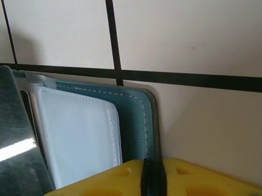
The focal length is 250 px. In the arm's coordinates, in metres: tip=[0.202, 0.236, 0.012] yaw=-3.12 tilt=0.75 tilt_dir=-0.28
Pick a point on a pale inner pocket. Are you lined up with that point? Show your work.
Pale inner pocket: at (80, 137)
Where the gripper would land if lowered straight down: (154, 172)
Error right in the picture ≈ -0.041 m
Error up in the picture ≈ 0.002 m
Picture right, in the arm's axes = (cos(yaw), sin(yaw)) = (cos(-3.12), sin(-3.12)) = (-1.000, -0.022)
Picture up, in the arm's axes = (-sin(yaw), cos(yaw)) = (0.022, -1.000)
Move = error right × picture right + error up × picture up = -0.041 × (-1.000, -0.022) + 0.002 × (0.022, -1.000) = (0.041, -0.001) m
Goal = tip + move = (0.202, 0.236) + (0.041, -0.001) = (0.243, 0.235) m
Distance to move = √(0.041² + (-0.001)²) = 0.041 m
Lined up (within 0.02 m)? 0.041 ≥ 0.02, so no
